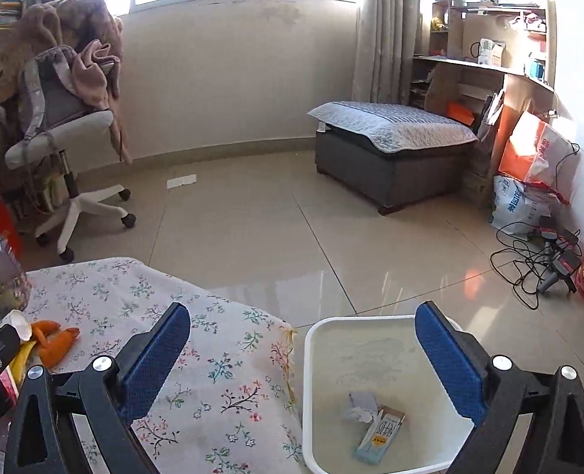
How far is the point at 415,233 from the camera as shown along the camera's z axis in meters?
0.96

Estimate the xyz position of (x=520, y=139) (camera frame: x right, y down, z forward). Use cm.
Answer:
(97.8, -41.2, 83.2)

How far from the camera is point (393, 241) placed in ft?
3.02

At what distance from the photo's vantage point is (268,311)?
695mm

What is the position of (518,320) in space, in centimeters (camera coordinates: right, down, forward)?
(65.7, 25.1, 58.0)

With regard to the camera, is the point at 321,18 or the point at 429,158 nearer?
the point at 429,158

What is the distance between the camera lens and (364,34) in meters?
1.19

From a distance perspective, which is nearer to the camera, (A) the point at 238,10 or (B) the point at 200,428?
(B) the point at 200,428

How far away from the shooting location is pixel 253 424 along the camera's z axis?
225 mm

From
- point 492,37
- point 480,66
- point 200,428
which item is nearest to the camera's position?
point 200,428

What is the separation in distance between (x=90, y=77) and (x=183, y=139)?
876 mm

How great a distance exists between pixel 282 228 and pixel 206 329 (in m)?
0.69

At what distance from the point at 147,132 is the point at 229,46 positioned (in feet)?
2.37

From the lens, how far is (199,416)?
9.10 inches

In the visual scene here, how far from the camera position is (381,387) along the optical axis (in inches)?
17.21

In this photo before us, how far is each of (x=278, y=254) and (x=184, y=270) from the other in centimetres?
30.5

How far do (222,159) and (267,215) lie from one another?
2.507 ft

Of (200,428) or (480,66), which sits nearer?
(200,428)

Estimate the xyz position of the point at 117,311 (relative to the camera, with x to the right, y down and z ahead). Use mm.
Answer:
(-271, 116, 358)

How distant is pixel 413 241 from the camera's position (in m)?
0.92

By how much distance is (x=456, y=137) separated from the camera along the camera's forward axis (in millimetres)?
970

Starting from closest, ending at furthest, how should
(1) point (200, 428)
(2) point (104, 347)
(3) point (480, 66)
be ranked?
(1) point (200, 428), (2) point (104, 347), (3) point (480, 66)

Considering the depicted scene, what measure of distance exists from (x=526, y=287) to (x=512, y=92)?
83.4 centimetres
